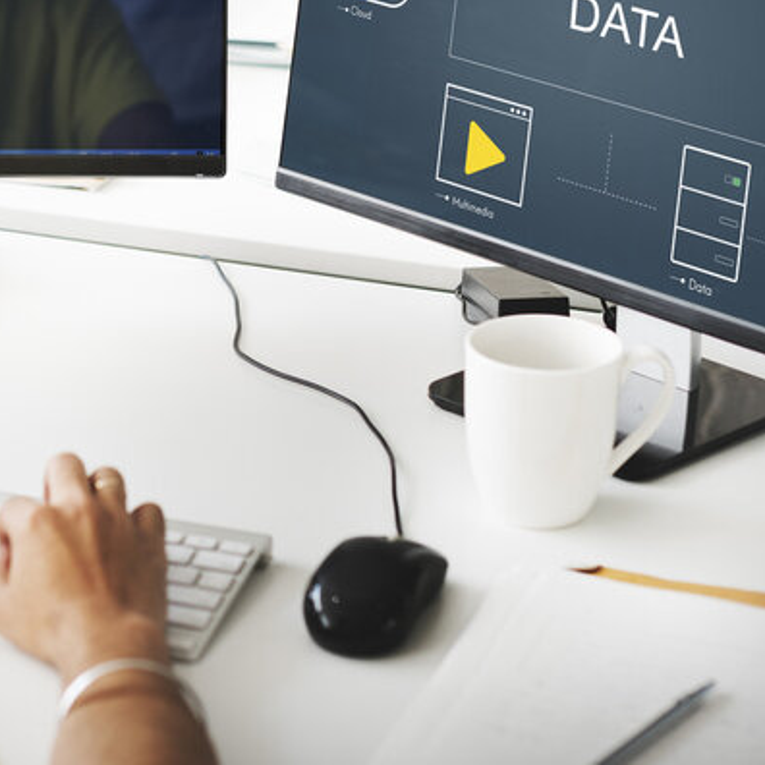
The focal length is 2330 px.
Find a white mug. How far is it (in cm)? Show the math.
Position in the image: (549, 414)
Edge pixels: (524, 526), (570, 317)
Size in pixels = √((570 - 524)² + (526 - 317)²) = 214 px
True size ≈ 12.1 cm
Distance from the camera = focal length · true size / size in pixels = 2330 · 12.1 / 214 = 131.7 cm
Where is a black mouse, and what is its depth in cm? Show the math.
Position in the image: (371, 594)
Edge pixels: (308, 630), (439, 555)
Size in pixels = √((439 - 308)² + (630 - 555)²) = 151 px
True size ≈ 7.9 cm
Distance from the camera = focal length · true size / size in pixels = 2330 · 7.9 / 151 = 121.9 cm
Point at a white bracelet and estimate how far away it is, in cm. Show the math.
Position in the image: (128, 667)
Edge pixels: (70, 682), (194, 690)
Size in pixels = √((194 - 70)² + (690 - 682)²) = 124 px
True size ≈ 6.1 cm
Distance from the camera = focal length · true size / size in pixels = 2330 · 6.1 / 124 = 114.6 cm
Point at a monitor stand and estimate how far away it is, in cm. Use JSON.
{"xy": [692, 404], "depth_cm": 145.0}
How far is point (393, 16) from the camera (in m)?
1.484
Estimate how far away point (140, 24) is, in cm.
159.1
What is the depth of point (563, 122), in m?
1.409
